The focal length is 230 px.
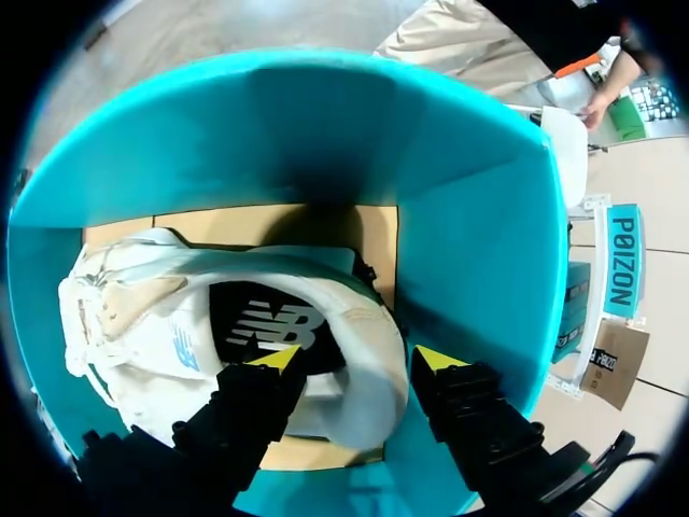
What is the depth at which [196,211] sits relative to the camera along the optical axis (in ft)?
0.466

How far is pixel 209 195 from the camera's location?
0.357ft

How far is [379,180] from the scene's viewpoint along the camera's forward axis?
0.353ft

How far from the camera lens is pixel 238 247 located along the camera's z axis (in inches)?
6.01

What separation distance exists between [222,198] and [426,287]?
0.464 feet

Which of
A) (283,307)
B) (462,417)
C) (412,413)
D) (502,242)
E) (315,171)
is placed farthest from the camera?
(412,413)

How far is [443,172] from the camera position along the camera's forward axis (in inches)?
3.59

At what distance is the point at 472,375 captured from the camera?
70 mm

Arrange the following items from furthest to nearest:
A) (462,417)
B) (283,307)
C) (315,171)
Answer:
(283,307), (315,171), (462,417)

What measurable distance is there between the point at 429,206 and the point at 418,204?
0.014m

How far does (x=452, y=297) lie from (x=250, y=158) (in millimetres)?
112

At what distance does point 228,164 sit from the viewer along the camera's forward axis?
0.072 metres

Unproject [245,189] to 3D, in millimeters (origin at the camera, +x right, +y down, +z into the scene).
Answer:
(-62, -42, 109)

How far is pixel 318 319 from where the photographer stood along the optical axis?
124 millimetres

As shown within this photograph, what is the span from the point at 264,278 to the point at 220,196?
81 millimetres

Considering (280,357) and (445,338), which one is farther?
(445,338)

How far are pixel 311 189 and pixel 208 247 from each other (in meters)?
0.098

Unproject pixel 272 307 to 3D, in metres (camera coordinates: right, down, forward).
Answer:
(-0.048, 0.024, 0.119)

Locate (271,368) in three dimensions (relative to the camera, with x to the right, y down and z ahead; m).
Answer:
(-0.034, 0.040, 0.076)

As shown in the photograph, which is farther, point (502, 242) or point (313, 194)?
point (313, 194)

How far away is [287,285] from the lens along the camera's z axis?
0.076m

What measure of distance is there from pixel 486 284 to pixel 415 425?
0.126 meters
